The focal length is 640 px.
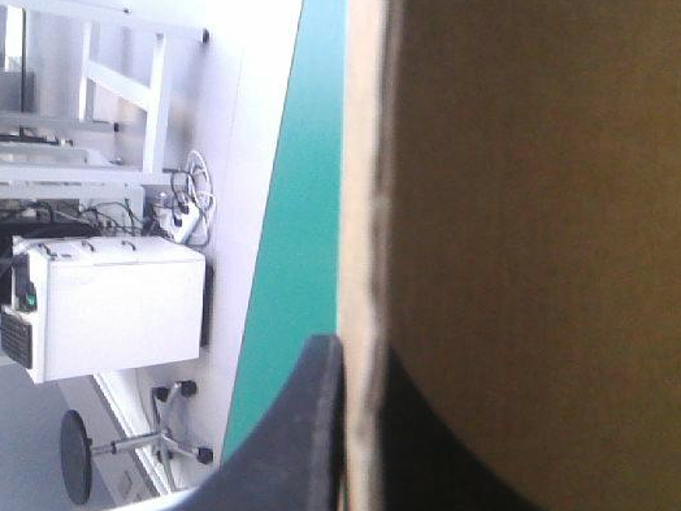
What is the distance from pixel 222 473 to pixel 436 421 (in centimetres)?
2.9

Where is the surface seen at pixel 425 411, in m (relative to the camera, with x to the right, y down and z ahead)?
(0.012, 0.021, 0.090)

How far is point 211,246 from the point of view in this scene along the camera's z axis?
2.29m

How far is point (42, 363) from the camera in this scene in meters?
2.19

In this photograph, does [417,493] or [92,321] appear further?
[92,321]

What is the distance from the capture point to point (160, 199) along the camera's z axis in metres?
2.60

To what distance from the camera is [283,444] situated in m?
0.08

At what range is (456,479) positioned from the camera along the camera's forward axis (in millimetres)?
74

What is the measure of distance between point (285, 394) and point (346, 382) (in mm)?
14

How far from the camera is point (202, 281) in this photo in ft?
7.73

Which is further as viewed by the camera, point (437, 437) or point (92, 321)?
point (92, 321)

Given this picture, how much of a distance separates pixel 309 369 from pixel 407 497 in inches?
1.37

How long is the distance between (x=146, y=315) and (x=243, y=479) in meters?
2.34

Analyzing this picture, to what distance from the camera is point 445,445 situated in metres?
0.08

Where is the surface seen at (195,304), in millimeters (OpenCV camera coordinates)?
(-531, 180, 2381)

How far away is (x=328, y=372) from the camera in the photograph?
10.1 cm

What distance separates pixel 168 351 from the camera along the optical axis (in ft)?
7.82

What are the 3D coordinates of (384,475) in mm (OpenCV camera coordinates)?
(5, 25, 75)

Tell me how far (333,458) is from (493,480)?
2.1 cm
